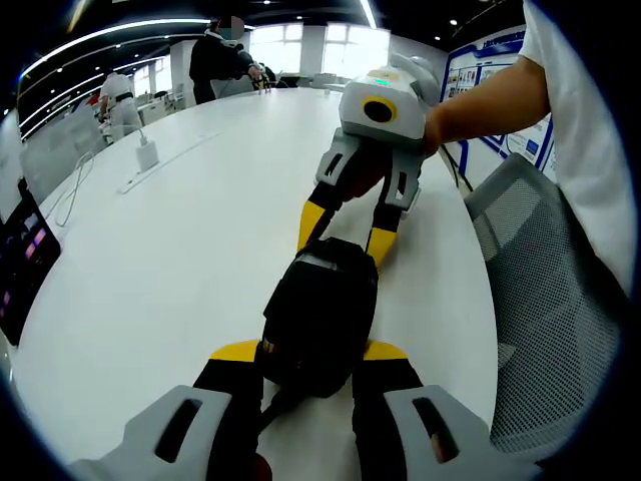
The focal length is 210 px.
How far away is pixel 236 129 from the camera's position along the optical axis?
48.3 cm

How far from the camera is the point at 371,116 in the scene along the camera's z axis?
5.47 inches

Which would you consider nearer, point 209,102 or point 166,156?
point 166,156

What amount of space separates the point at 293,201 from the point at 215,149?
0.845ft

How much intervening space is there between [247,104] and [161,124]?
40.5 centimetres

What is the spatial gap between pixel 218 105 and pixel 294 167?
851 mm

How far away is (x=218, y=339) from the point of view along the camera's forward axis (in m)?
0.141

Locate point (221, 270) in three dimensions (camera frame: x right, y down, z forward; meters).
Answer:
(-0.088, 0.024, 0.185)

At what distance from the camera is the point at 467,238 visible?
25.5cm

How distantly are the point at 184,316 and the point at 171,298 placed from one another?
0.025 m

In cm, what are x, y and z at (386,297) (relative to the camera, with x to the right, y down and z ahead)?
(6.5, 4.9, 18.3)

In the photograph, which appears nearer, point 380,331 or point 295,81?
point 380,331

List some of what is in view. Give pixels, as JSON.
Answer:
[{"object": "grey mesh chair", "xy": [541, 301]}]

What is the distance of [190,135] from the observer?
1.508 ft

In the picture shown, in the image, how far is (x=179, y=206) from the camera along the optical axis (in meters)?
0.243

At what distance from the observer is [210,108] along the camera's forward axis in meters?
0.760

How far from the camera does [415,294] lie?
0.613ft
